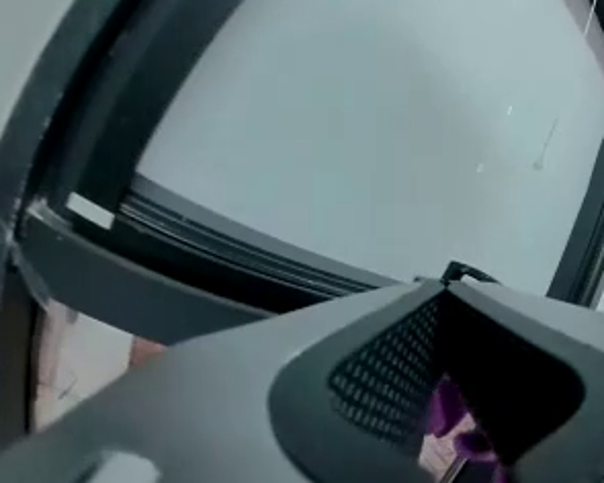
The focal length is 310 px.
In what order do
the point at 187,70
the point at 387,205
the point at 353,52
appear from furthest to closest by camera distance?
1. the point at 387,205
2. the point at 353,52
3. the point at 187,70

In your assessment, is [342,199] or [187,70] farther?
[342,199]

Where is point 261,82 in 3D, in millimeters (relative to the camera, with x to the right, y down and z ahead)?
(-52, -158, 310)

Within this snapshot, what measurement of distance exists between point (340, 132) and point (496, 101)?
27.3 centimetres

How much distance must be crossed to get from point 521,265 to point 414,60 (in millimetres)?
473

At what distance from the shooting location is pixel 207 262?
32.9 centimetres

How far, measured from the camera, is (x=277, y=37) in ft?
0.96

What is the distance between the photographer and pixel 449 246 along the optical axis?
0.46 m

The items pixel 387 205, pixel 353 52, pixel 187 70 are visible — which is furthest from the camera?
pixel 387 205

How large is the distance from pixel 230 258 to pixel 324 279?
0.11 metres

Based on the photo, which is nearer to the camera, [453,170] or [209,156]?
[209,156]

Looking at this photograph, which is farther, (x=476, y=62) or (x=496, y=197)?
(x=496, y=197)

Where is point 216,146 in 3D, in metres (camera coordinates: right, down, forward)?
(-0.091, -0.091, 0.327)

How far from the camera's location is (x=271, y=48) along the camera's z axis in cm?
29.6

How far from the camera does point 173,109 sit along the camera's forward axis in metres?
0.30

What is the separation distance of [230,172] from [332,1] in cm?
22.0

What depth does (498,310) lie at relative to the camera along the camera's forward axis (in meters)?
0.08

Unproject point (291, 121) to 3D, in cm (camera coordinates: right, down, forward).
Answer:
(-1.7, -12.6, 33.3)

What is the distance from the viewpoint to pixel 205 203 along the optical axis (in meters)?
0.35

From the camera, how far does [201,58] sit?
285 mm

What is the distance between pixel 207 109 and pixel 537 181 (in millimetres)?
568

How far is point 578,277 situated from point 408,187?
54.4 cm

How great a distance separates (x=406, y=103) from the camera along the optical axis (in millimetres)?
356
